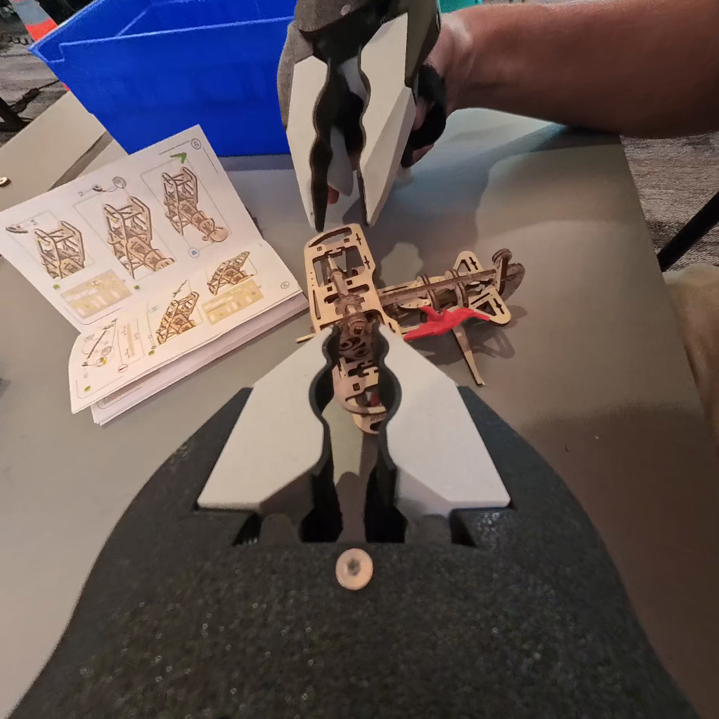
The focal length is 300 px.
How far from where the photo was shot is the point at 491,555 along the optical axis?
0.052 m

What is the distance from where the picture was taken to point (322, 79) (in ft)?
0.554

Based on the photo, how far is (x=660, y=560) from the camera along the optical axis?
0.138 metres

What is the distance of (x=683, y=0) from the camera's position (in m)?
0.206

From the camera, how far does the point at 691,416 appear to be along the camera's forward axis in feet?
0.536

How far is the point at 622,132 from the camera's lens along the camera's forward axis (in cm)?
26.8

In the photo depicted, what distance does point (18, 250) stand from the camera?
21.2 centimetres

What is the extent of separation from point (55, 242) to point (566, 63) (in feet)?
1.301

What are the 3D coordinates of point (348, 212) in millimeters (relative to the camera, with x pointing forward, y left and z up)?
(274, 10, 134)

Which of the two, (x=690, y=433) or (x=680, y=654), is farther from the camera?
(x=690, y=433)

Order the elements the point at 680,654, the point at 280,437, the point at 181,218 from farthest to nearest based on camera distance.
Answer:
1. the point at 181,218
2. the point at 680,654
3. the point at 280,437

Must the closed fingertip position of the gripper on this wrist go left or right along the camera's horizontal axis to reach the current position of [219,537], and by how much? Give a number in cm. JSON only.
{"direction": "left", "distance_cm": 2.7}

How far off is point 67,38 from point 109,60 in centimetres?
8.6

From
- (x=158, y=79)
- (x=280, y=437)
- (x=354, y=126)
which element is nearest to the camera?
(x=280, y=437)

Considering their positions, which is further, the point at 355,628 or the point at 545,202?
the point at 545,202

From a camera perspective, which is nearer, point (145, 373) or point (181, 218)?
point (145, 373)

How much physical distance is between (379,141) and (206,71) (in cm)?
23.5

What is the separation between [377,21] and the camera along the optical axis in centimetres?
16.0

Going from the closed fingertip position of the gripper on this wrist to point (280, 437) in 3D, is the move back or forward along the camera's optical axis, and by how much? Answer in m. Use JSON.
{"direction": "back", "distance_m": 0.074}

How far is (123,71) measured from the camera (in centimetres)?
27.2

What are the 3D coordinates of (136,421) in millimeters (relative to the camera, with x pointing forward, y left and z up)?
(202, 149, -41)

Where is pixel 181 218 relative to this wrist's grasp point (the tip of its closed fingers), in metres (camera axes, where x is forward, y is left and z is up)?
(0.088, 0.142, 0.098)

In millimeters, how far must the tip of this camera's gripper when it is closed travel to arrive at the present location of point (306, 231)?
159

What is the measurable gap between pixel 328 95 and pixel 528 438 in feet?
0.737

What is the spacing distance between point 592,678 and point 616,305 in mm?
226

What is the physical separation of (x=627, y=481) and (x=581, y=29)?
0.302 meters

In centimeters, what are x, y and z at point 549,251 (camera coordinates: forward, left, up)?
(22.6, -14.3, 8.1)
